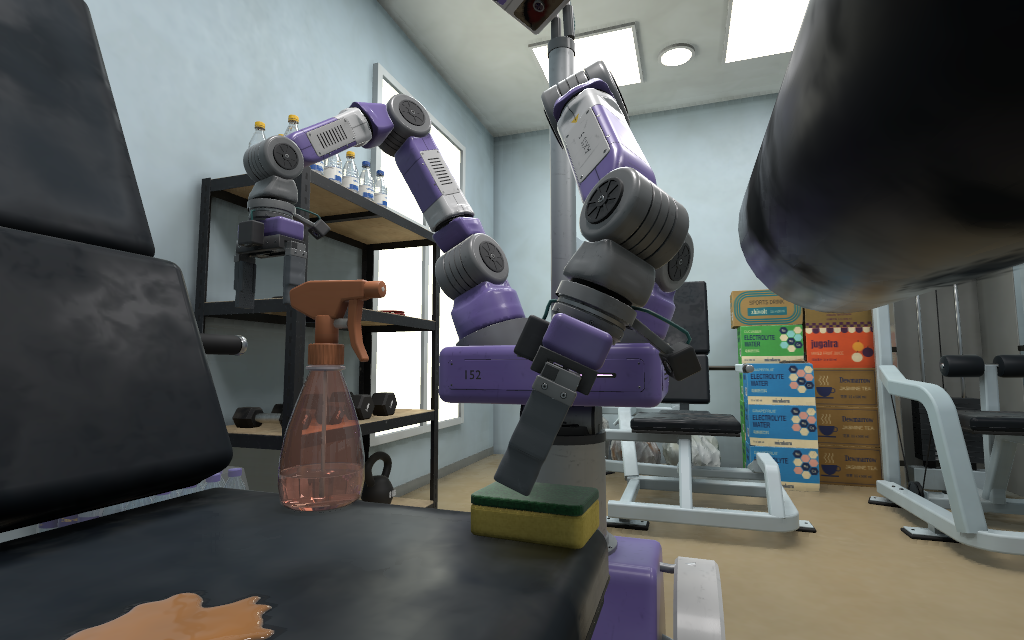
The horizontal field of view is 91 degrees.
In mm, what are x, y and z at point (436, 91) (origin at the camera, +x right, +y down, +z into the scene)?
(-487, -1475, 3282)

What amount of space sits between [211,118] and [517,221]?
8.684 feet

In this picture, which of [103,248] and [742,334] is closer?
[103,248]

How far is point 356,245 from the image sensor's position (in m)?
2.402

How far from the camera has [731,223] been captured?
359.5 centimetres

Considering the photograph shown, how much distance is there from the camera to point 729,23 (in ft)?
9.233

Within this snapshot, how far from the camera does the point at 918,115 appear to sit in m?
0.130

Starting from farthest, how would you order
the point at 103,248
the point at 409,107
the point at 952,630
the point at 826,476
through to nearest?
the point at 826,476 → the point at 952,630 → the point at 409,107 → the point at 103,248

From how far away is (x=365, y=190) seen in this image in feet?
6.575

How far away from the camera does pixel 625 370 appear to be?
78.4 cm

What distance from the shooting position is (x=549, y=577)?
329 mm

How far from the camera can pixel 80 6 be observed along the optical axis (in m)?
0.685

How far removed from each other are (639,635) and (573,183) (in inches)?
31.33

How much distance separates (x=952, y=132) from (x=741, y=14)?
3265mm

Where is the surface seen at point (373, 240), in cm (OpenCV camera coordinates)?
(-65.5, -37.6, 240.5)

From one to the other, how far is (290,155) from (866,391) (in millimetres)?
3291

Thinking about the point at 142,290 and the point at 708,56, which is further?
the point at 708,56

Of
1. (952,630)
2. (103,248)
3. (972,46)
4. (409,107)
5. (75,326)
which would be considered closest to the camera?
(972,46)

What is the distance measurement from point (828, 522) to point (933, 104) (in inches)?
105.27

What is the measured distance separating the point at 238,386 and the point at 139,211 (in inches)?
51.22

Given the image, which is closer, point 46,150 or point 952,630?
point 46,150

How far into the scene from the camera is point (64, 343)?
458 mm

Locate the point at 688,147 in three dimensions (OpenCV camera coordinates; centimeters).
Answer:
(129.6, -126.7, 373.5)
